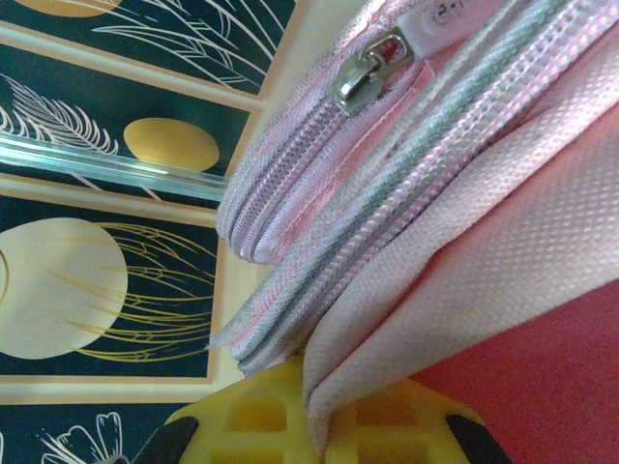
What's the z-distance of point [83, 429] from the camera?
~60.4 cm.
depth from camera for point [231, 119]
~68.6 cm.
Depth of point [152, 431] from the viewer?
~64.0 cm.
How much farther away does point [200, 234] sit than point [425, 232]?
~75.0 cm.
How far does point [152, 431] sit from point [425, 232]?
~72.3 cm.
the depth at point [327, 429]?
~6.2 cm.
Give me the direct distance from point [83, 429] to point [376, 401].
~70.7 cm.
